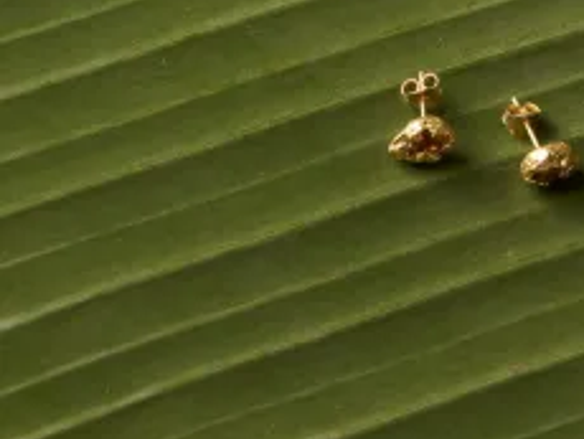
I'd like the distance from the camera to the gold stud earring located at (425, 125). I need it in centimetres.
It's 33.7 centimetres away.
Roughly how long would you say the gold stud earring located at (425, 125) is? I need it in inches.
Estimated 0.6 inches.
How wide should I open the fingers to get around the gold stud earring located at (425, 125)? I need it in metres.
Best guess: 0.009 metres.
